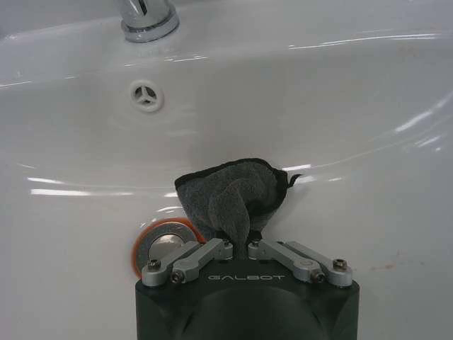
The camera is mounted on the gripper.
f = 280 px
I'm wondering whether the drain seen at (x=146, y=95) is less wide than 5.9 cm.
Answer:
Yes
